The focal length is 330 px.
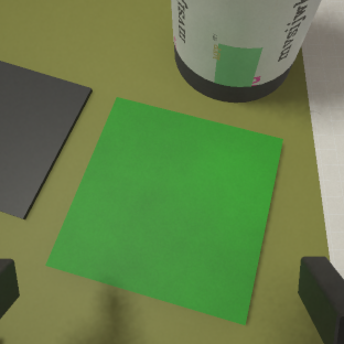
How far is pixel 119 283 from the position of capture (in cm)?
14.4

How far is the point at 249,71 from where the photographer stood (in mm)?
155

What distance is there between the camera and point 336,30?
19.7 centimetres

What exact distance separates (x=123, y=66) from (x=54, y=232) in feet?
0.324

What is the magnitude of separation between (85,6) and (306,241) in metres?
0.189

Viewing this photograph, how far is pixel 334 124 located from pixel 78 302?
157 millimetres

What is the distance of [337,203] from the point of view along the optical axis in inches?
6.25

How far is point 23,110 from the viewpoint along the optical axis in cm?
18.2

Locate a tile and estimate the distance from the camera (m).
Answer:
[172,209], 0.155 m

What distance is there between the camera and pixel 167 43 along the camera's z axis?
0.648 feet

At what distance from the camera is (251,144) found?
0.165 meters

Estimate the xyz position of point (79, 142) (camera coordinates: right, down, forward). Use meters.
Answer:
(-0.048, -0.015, 0.177)

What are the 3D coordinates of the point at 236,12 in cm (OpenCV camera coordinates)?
(2.5, -6.1, 12.5)

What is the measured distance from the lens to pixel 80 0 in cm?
21.2
